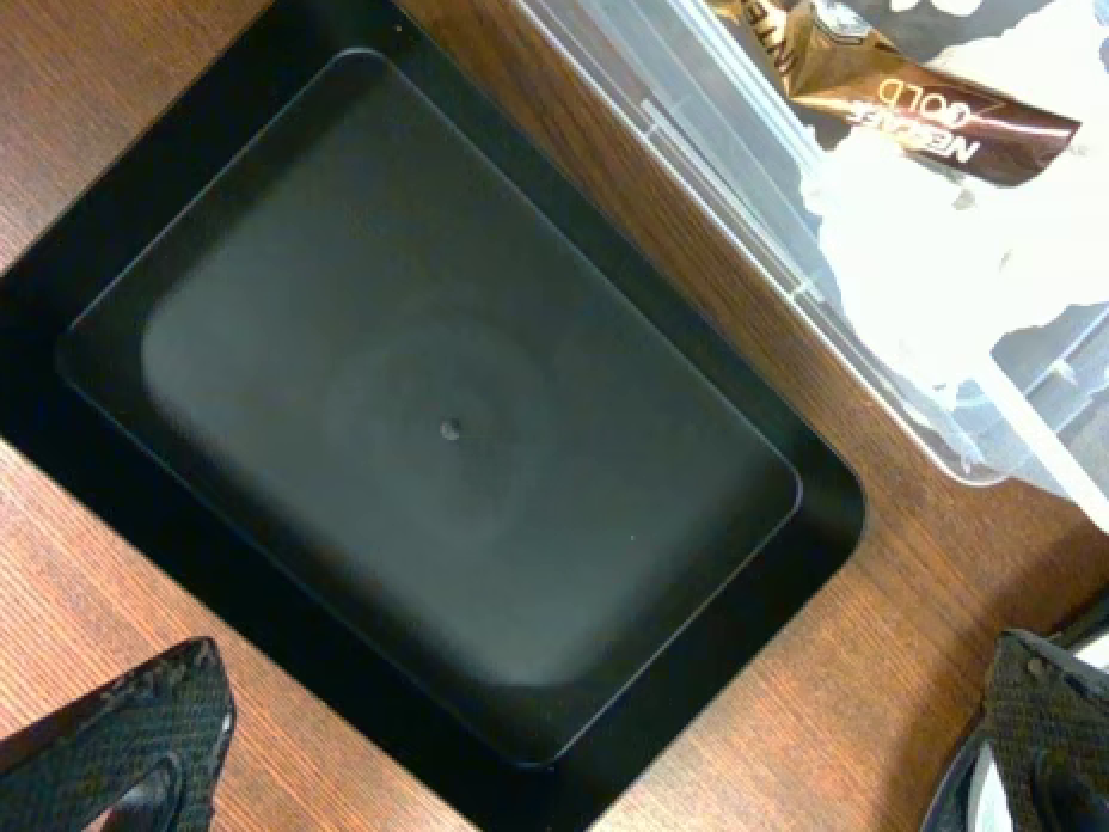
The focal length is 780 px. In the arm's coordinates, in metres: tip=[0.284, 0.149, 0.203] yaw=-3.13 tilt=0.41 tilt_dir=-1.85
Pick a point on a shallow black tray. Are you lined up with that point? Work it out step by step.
Shallow black tray: pixel (333, 350)
Going straight down, the gripper lands at: (543, 453)
Offset right in the image ≈ -0.079 m
Offset up in the image ≈ 0.039 m
Image right, in the arm's axes = (cos(yaw), sin(yaw)) = (cos(-3.13), sin(-3.13)) = (-1.000, -0.012)
Image up, in the arm's axes = (-sin(yaw), cos(yaw)) = (0.012, -1.000)
Move = offset right * image right + offset up * image up = -0.079 * (-1.000, -0.012) + 0.039 * (0.012, -1.000) = (0.079, -0.038) m
Target = tip + move = (0.284, 0.149) + (0.079, -0.038) = (0.363, 0.111) m
Distance to move = sqrt(0.079^2 + (-0.038)^2) = 0.088 m
Lined up (within 0.02 m)? 0.088 >= 0.02, so no
